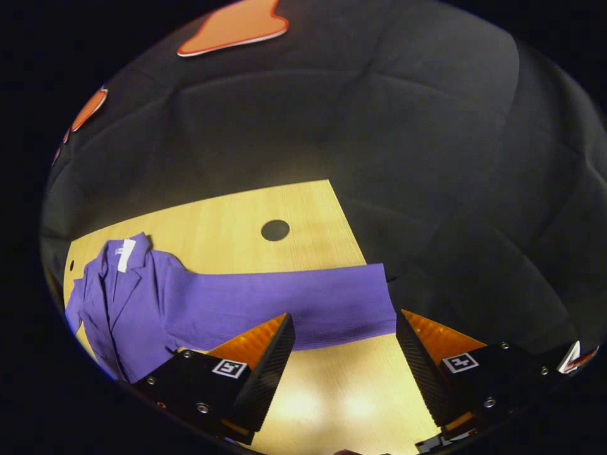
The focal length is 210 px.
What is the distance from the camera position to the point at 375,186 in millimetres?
461

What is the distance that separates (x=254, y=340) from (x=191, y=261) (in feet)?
0.99

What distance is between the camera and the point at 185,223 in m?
0.41

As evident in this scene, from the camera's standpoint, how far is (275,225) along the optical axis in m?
0.40

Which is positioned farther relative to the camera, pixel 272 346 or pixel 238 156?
pixel 238 156

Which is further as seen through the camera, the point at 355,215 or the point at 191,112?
the point at 355,215

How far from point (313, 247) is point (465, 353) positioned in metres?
0.32

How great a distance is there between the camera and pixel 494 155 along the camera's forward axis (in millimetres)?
270

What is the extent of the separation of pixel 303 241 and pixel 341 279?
0.11 m

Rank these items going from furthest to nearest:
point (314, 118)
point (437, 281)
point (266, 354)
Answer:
point (437, 281), point (314, 118), point (266, 354)

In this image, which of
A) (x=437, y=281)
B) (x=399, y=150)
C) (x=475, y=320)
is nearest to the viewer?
(x=399, y=150)

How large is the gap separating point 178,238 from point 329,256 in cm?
32.1

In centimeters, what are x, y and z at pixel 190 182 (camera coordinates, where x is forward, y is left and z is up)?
(38.0, 24.8, 10.8)

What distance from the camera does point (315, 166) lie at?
42.5 centimetres

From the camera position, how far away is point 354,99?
26.8cm

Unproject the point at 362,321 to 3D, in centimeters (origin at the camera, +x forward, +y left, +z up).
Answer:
(24.8, -7.9, -15.2)

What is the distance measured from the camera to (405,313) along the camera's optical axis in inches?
4.58

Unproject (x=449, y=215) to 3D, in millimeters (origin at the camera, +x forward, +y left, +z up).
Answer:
(476, -419, 42)

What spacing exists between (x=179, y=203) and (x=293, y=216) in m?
0.29

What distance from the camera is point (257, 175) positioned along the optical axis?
0.43 meters

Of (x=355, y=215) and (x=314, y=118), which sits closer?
(x=314, y=118)

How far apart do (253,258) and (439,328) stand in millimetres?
311

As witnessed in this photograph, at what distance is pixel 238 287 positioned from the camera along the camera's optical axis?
29.9cm
